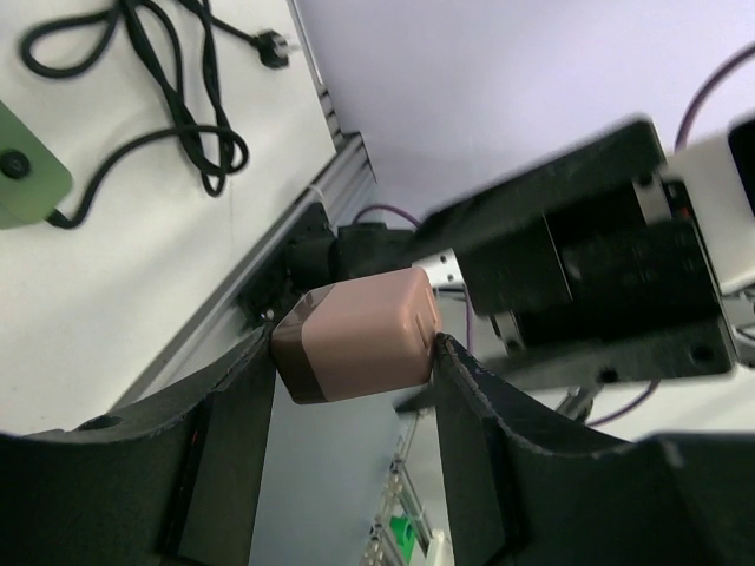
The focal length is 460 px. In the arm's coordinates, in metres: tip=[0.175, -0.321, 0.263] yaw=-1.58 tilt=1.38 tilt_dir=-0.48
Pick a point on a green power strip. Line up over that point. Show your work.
Green power strip: pixel (35, 182)
Where the gripper would land: left of the image
Error right in the image ≈ 0.015 m
Error up in the image ≈ 0.095 m
Image right, in the arm's axes = (cos(yaw), sin(yaw)) = (cos(-1.58), sin(-1.58)) = (-0.009, -1.000)
Image up, in the arm's axes = (-sin(yaw), cos(yaw)) = (1.000, -0.009)
Move = error right × image right + error up × image up = 0.015 × (-0.009, -1.000) + 0.095 × (1.000, -0.009) = (0.095, -0.016) m
Goal = tip + move = (0.175, -0.321) + (0.095, -0.016) = (0.270, -0.337) m
Length of the move = √(0.095² + (-0.016)²) = 0.096 m
Lined up before moving (within 0.02 m)? 0.096 ≥ 0.02, so no
